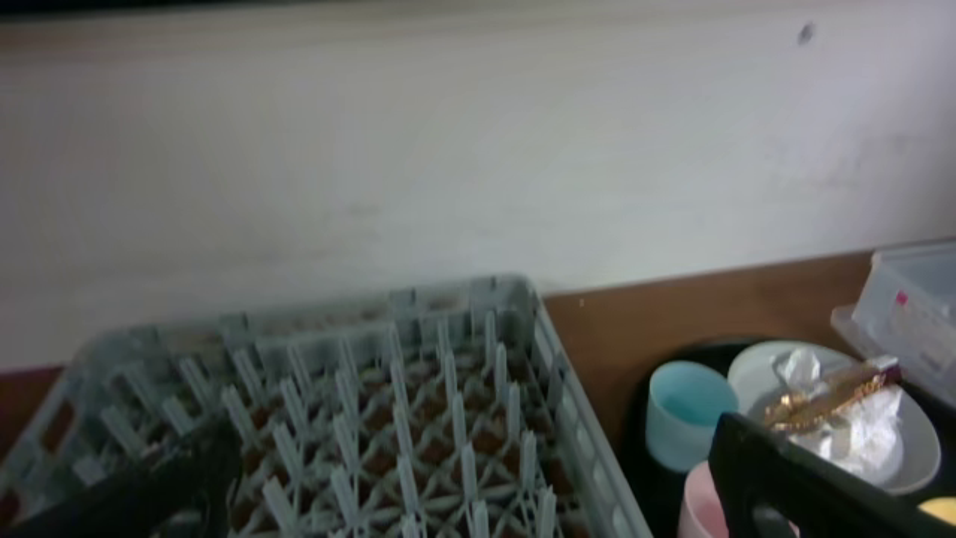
depth reading for the blue cup	0.473 meters.
the blue cup horizontal side vs hand	Right.
